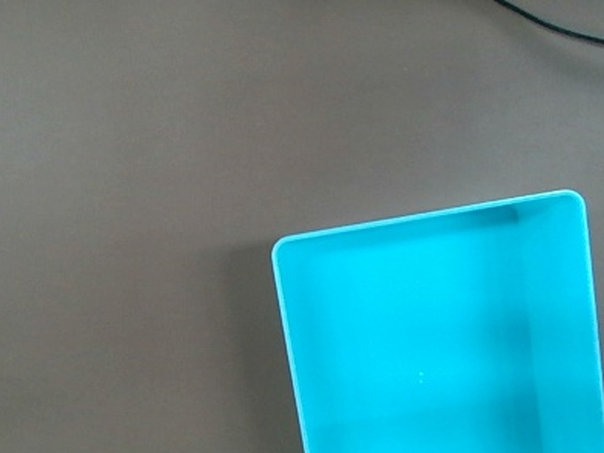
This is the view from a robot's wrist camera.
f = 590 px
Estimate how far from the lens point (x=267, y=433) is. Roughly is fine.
I'd estimate 0.56 meters.

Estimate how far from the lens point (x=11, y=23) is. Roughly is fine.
I'd estimate 0.53 meters.

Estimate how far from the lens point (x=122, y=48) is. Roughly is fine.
I'd estimate 0.54 meters.

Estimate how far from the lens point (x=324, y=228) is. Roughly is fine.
I'd estimate 0.56 meters.

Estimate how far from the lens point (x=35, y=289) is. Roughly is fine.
I'd estimate 0.54 meters.

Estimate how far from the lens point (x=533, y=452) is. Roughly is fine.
I'd estimate 0.58 meters.

